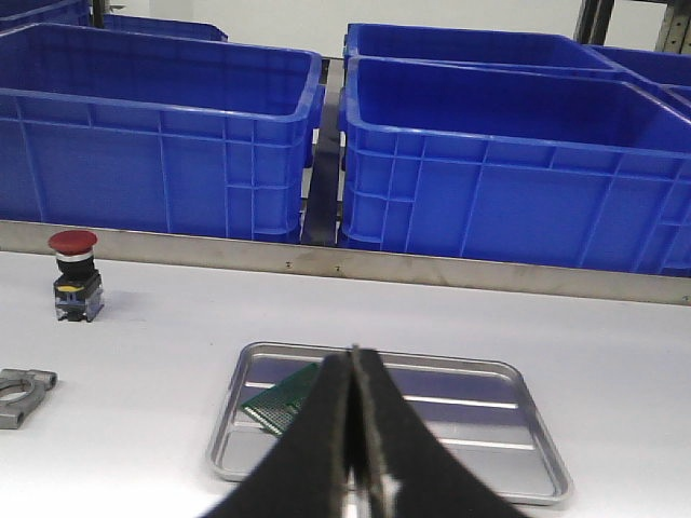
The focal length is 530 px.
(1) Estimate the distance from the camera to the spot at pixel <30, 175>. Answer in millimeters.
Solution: 567 mm
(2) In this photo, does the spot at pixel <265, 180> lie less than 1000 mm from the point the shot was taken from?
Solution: yes
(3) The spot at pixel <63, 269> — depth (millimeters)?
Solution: 467 mm
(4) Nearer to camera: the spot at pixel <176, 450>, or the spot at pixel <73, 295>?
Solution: the spot at pixel <176, 450>
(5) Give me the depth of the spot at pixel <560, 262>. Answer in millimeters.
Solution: 609 mm
